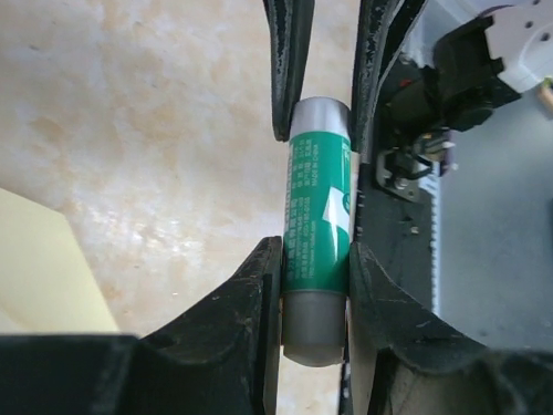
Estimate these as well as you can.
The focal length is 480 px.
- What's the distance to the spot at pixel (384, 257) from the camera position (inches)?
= 18.9
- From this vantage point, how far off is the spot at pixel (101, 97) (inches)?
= 13.7
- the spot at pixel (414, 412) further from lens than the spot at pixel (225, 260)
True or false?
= false
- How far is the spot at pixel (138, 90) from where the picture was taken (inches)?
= 14.4
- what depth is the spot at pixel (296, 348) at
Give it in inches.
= 4.9
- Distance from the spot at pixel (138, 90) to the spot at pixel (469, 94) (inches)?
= 11.6
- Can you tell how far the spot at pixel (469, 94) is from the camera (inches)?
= 17.2
